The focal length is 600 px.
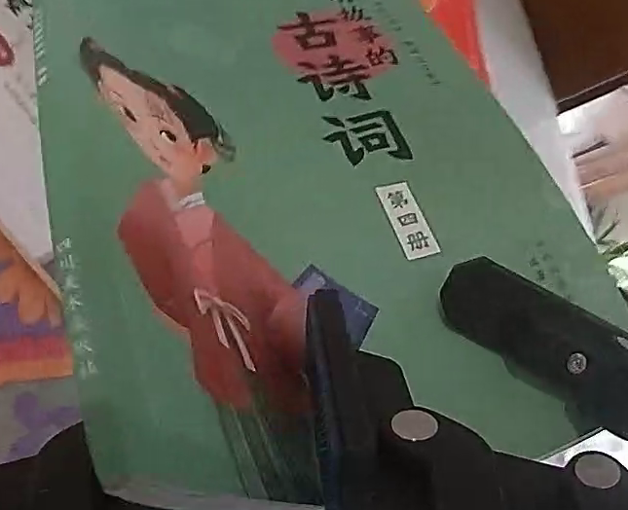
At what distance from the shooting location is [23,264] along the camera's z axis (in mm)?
177

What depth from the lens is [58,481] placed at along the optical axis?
7.2cm

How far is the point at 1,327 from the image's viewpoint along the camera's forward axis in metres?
0.169

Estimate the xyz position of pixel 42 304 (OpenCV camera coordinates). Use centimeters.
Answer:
(-8.7, 1.8, 18.0)

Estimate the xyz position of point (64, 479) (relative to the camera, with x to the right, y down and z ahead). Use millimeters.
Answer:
(-33, 32, 73)

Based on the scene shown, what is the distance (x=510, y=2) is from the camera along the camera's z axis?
0.520 metres

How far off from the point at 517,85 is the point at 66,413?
430mm

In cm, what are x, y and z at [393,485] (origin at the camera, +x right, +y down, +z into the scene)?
(1.2, 3.3, 8.2)

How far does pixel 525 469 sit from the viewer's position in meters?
0.080

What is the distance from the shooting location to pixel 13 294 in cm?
17.3

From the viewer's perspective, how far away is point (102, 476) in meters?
0.076

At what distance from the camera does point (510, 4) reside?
518mm

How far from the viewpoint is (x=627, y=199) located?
59.23 inches
